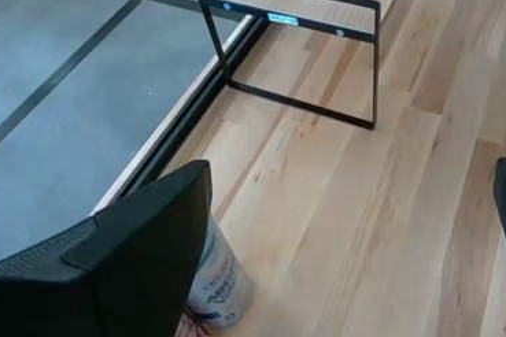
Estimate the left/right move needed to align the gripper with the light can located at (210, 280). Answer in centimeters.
Estimate: 8.9 centimeters left.
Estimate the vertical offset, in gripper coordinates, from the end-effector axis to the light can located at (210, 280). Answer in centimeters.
You'd move 18.0 centimeters down.
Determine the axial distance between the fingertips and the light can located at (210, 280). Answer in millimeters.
About 169 millimeters, forward only.
